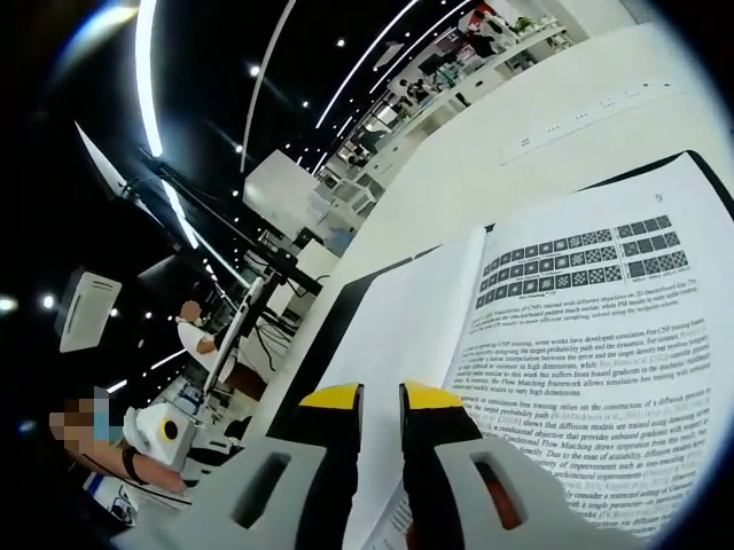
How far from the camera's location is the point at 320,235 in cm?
409.8

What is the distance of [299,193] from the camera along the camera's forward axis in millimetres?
4115

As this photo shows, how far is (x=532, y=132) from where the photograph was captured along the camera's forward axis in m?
0.22

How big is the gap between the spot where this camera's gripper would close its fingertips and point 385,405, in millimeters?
36

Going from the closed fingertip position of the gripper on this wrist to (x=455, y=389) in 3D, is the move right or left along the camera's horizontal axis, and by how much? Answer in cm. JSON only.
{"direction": "right", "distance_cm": 3.9}

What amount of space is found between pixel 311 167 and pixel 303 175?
937mm

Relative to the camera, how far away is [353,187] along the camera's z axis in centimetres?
302.8

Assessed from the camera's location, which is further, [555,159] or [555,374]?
[555,159]

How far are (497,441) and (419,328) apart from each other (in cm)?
12.0

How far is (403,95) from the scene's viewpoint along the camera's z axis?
13.157 feet

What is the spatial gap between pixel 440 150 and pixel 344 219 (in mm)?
3195

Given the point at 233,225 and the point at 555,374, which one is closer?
the point at 555,374

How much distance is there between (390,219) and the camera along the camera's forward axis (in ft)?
1.53

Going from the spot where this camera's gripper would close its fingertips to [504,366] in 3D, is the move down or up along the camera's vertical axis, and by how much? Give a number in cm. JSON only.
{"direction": "up", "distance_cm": 2.0}

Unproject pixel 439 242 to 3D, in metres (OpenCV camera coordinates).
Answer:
(0.068, -0.040, 0.250)

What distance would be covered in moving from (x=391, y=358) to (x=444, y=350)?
55 mm

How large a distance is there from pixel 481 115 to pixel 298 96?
4.40m

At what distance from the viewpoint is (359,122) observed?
449.5 centimetres

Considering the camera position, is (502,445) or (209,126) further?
(209,126)

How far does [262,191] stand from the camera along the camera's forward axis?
3825mm

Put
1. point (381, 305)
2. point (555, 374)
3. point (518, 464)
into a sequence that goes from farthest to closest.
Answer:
point (381, 305)
point (555, 374)
point (518, 464)

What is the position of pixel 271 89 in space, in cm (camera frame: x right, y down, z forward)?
(-164.0, -297.4, 264.4)

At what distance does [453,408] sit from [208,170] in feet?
14.11

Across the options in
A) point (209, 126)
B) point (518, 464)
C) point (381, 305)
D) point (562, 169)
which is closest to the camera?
point (518, 464)

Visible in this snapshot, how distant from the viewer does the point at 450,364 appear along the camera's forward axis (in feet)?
0.43

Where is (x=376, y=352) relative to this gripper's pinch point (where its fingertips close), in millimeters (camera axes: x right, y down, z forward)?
(-3, 3, 83)

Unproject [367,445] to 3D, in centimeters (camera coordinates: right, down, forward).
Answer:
(-0.6, 11.1, 13.6)
